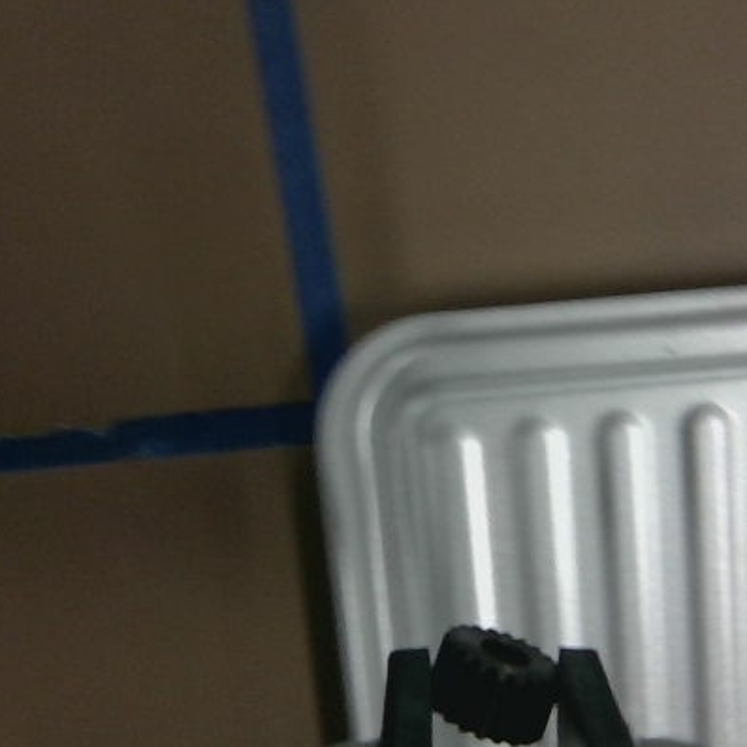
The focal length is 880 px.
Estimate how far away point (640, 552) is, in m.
0.213
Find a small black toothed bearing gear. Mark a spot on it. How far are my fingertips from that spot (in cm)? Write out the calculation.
Where the fingertips would meet: at (493, 704), depth: about 16.0 cm
Small black toothed bearing gear: at (493, 682), depth: about 14.1 cm
Ahead = object depth - fingertip depth = 14.1 - 16.0 = -1.9 cm
Right of the fingertips: about -0.1 cm
Down from the fingertips: about -1.1 cm
Distance = sqrt(ahead^2 + right^2 + down^2) = sqrt((-1.9)^2 + (-0.1)^2 + (-1.1)^2) = 2.2 cm
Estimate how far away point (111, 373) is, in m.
0.203
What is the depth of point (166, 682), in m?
0.216
